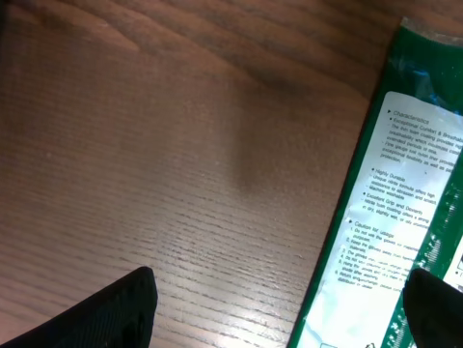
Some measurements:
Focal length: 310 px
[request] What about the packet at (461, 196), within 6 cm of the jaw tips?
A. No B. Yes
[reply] A.
